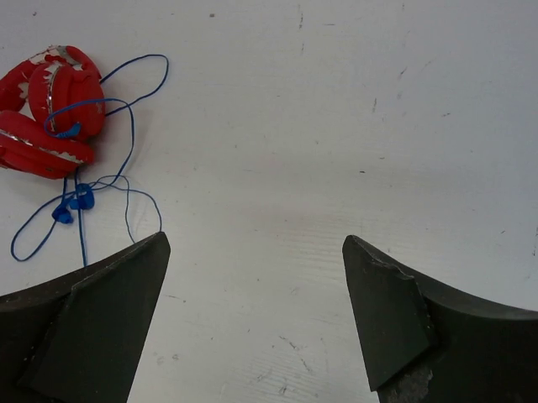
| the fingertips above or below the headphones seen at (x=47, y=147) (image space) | below |
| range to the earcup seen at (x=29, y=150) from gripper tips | 28.3 cm |
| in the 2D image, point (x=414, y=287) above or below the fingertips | below |
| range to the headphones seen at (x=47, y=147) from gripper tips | 27.3 cm |
